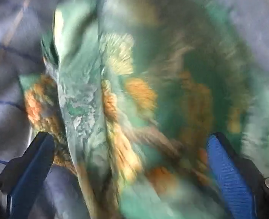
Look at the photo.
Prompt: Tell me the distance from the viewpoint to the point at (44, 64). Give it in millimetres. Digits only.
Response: 212

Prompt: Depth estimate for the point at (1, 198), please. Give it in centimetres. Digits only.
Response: 6.5

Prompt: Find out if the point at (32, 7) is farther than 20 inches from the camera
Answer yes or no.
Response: No

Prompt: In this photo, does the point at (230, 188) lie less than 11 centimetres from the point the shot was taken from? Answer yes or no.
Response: Yes

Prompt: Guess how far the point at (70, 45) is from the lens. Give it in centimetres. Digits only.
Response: 17.2

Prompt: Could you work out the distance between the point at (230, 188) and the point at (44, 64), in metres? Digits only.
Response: 0.194

